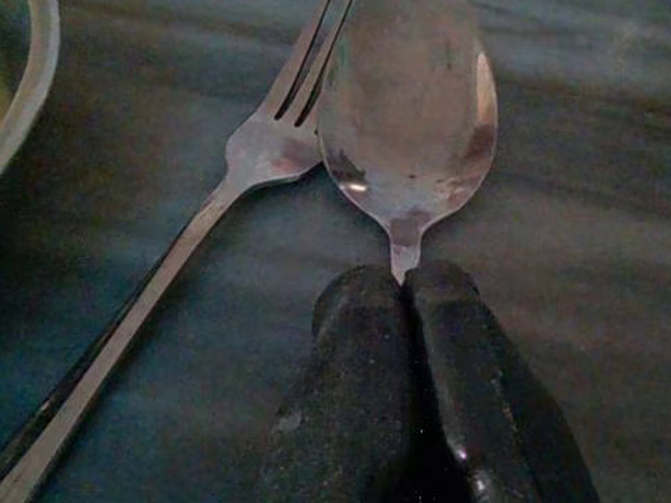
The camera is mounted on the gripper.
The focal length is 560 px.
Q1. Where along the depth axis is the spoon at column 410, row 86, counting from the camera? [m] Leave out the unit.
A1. 0.131

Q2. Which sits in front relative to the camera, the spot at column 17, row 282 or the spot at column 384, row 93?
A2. spot at column 17, row 282

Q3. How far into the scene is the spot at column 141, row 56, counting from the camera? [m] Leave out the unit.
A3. 0.140

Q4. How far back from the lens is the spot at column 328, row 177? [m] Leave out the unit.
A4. 0.122

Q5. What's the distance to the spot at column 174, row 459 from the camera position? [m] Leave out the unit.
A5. 0.091

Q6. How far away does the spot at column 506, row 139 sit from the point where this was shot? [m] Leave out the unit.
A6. 0.121

